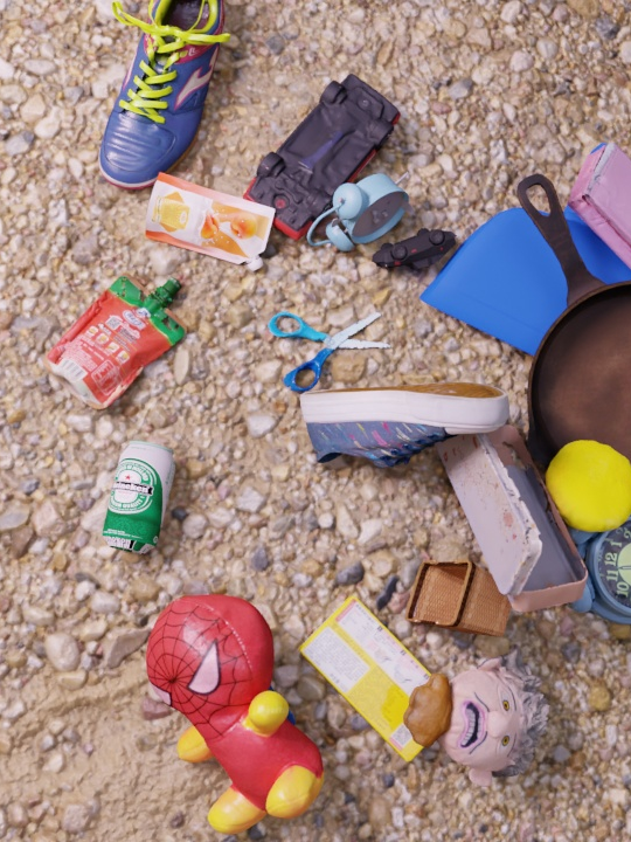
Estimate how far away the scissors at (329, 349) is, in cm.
110.6
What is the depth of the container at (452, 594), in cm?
103.2
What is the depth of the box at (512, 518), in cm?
102.2
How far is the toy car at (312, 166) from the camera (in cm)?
112.3
